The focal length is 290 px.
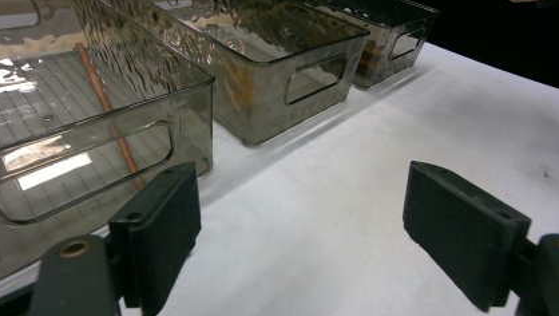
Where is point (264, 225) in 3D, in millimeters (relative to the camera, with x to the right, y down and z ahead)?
(-10, 45, 193)

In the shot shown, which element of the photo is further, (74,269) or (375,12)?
(375,12)

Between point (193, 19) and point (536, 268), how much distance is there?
0.462 meters

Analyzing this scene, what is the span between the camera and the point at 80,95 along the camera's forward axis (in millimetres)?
269

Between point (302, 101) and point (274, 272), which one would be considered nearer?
point (274, 272)

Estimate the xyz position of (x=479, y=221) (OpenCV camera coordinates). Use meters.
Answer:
(0.049, 0.015, 0.070)

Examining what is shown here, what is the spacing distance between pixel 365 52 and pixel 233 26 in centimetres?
20.4

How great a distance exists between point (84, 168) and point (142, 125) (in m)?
0.035

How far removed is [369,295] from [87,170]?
0.552ft

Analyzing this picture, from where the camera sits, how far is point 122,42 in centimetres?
25.5

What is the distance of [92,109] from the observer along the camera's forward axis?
25.7 cm

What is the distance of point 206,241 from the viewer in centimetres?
17.9

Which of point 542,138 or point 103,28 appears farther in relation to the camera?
point 542,138

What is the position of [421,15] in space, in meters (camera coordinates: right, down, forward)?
(0.198, -0.198, 0.401)

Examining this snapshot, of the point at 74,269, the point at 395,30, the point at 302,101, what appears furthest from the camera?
the point at 395,30

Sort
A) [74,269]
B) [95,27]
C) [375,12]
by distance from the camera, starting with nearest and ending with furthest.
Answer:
1. [74,269]
2. [95,27]
3. [375,12]

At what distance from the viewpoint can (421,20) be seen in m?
0.362

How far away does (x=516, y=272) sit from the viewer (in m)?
0.066

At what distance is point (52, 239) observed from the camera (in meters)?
0.152

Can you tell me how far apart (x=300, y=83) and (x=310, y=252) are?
0.219 meters

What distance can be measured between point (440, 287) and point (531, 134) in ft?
0.885

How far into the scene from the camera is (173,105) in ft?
0.525

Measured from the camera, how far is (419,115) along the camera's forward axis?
0.328 m
